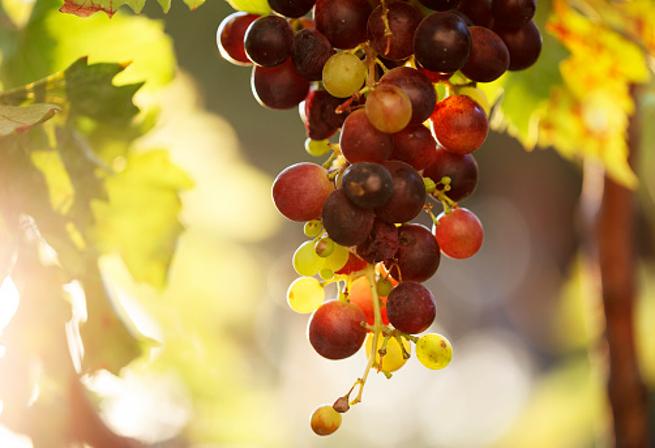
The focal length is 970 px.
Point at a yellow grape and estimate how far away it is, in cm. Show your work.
Position in the image: (390, 354)
Edges: (367, 340), (406, 361)
Size in the image = sqrt((406 - 367)^2 + (361 - 340)^2) = 44 px
Physical size: about 1.3 cm
Distance from the camera = focal length * physical size / size in the image = 970 * 1.3 / 44 = 28.7 cm
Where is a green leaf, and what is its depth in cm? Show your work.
Position in the image: (142, 214)
Edges: (136, 278), (149, 152)
Size in the image = sqrt((149 - 136)^2 + (278 - 152)^2) = 127 px
Physical size: about 5.1 cm
Distance from the camera = focal length * physical size / size in the image = 970 * 5.1 / 127 = 39.0 cm
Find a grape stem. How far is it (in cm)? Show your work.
Position in the image: (375, 331)
Edges: (359, 401), (373, 267)
Size in the image = sqrt((373 - 359)^2 + (401 - 267)^2) = 135 px
Physical size: about 3.9 cm
Distance from the camera = focal length * physical size / size in the image = 970 * 3.9 / 135 = 28.0 cm
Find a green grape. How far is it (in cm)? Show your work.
Position in the image: (343, 75)
Edges: (332, 94), (354, 55)
Size in the image = sqrt((354 - 332)^2 + (94 - 55)^2) = 45 px
Physical size: about 1.3 cm
Distance from the camera = focal length * physical size / size in the image = 970 * 1.3 / 45 = 28.0 cm
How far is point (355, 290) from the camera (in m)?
0.303
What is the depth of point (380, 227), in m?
0.278
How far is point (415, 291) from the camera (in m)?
0.276
